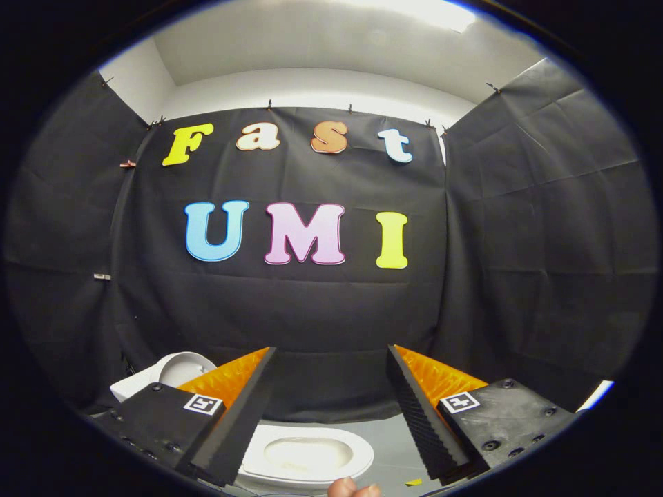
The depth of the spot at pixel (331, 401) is 91.6 centimeters.
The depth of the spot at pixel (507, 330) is 63.3 centimeters.
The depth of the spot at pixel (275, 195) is 97.5 centimeters.
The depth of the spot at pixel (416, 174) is 109.3 centimeters.
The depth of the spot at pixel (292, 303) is 92.9 centimeters.
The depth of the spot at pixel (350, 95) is 112.8 centimeters.
